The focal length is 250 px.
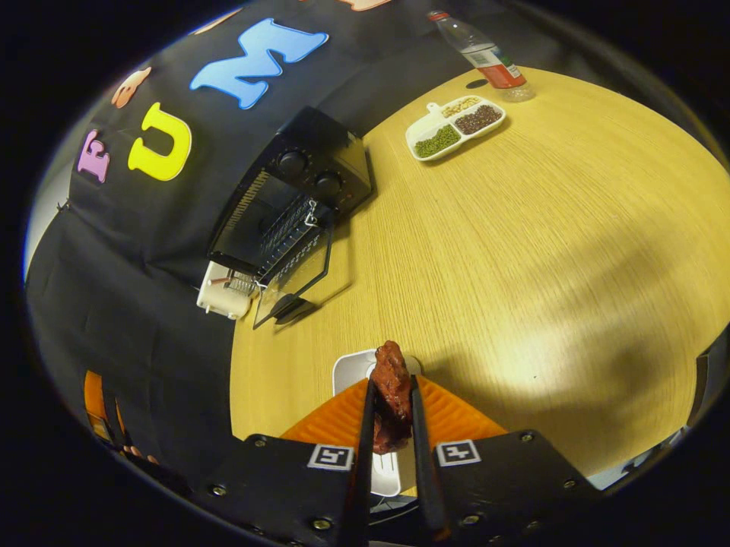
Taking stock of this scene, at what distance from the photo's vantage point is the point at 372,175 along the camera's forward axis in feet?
1.354

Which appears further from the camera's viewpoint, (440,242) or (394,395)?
(440,242)

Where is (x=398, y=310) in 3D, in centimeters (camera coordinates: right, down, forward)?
(3.3, 4.2, 23.8)

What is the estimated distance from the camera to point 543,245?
5.82 inches

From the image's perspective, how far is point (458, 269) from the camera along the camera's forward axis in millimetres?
203

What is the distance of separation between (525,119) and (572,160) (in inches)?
4.39

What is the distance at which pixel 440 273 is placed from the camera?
0.217 m

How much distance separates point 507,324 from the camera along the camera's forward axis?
0.489 feet

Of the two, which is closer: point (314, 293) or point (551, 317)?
point (551, 317)

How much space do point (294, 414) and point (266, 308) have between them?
0.687ft

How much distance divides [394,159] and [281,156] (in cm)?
19.7

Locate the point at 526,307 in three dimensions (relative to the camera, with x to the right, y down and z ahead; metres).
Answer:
(0.113, 0.027, 0.143)

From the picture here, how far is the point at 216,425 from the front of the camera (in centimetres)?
80.4

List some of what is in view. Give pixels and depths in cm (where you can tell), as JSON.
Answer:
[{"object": "wooden table", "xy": [542, 251], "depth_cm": 14.7}, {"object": "white plate", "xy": [352, 368]}, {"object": "electric oven", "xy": [291, 205], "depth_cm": 51.9}]

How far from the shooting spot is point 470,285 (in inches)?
7.39

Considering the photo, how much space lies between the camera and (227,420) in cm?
85.5

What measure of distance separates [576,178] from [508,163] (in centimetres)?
8.1
